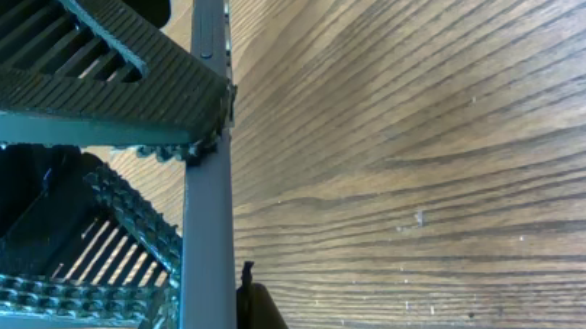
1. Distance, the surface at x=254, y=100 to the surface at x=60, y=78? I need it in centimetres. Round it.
26 cm
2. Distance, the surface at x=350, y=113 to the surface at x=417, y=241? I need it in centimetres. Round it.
8 cm
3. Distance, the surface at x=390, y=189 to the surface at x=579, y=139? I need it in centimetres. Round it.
8 cm
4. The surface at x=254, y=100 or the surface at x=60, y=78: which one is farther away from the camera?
The surface at x=254, y=100
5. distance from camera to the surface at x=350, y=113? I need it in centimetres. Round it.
26 cm
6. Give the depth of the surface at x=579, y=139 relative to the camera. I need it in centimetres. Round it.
17 cm
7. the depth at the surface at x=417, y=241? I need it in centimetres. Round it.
22 cm
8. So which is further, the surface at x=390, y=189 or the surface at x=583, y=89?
The surface at x=390, y=189
